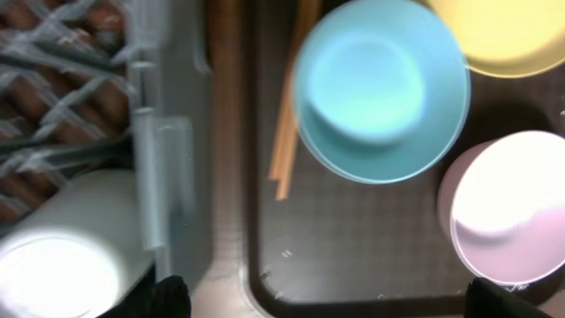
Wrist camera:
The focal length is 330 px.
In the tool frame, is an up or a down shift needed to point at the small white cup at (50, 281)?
down
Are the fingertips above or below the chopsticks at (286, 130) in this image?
below
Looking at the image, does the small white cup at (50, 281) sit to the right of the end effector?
no
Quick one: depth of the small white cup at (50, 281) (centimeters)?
15.3
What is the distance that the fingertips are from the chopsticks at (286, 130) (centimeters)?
17.4
